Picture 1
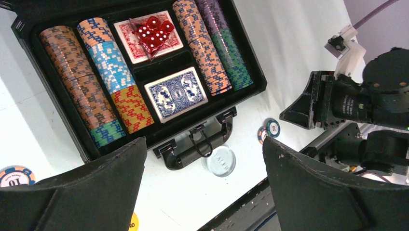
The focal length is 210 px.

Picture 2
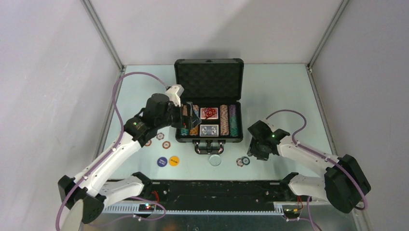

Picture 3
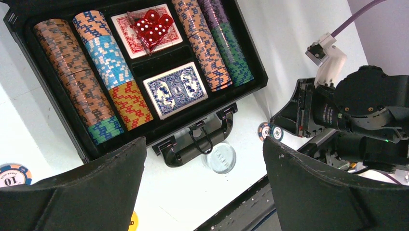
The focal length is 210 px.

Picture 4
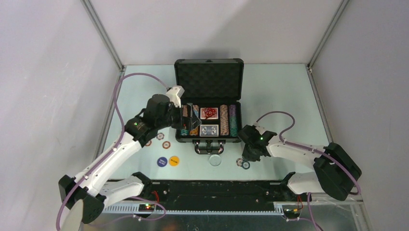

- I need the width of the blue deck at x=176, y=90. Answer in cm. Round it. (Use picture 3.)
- approx. 9 cm
